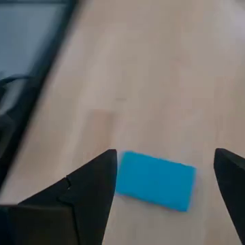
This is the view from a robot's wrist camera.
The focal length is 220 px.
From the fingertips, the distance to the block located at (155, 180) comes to 0.08 m.
